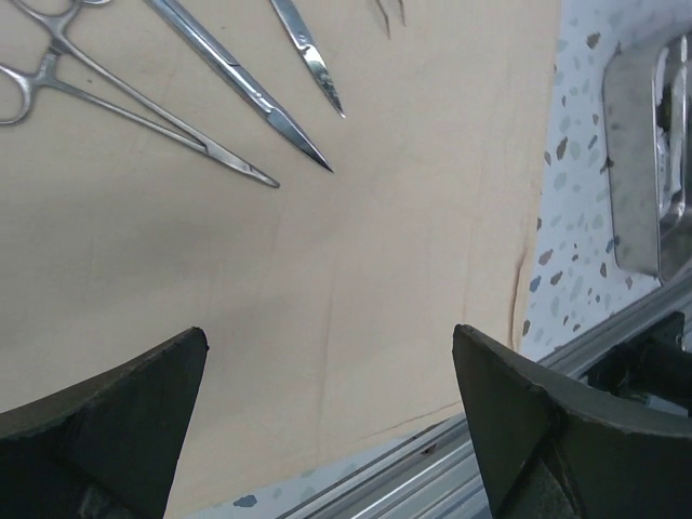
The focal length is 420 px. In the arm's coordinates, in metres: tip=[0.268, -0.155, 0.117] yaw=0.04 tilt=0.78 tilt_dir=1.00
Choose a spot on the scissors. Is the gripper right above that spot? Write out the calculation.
Scissors: at (29, 83)
Going straight down, the gripper lands at: (245, 270)
Error right in the image ~ -0.086 m
Error up in the image ~ 0.088 m
Image right, in the arm's axes = (cos(yaw), sin(yaw)) = (cos(0.04), sin(0.04)) = (0.999, 0.040)
Image up, in the arm's axes = (-sin(yaw), cos(yaw)) = (-0.040, 0.999)
Move = error right * image right + error up * image up = -0.086 * (0.999, 0.040) + 0.088 * (-0.040, 0.999) = (-0.089, 0.084) m
Goal = tip + move = (0.268, -0.155) + (-0.089, 0.084) = (0.179, -0.071) m
Length of the move = sqrt((-0.089)**2 + 0.084**2) = 0.122 m
Lined up (within 0.02 m)? 0.122 >= 0.02, so no
